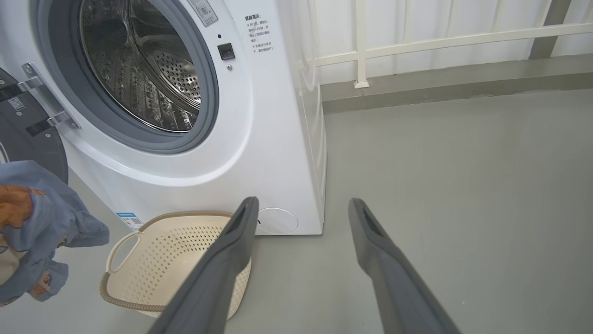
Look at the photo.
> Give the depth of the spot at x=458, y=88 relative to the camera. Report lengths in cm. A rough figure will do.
93 centimetres
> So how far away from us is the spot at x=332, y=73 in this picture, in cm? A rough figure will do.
111 centimetres
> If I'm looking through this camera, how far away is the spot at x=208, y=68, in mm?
350 millimetres
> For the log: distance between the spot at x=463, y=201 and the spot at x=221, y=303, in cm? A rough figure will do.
67 centimetres
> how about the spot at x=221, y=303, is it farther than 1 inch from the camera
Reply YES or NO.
YES
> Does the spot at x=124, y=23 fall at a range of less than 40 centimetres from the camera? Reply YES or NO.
NO
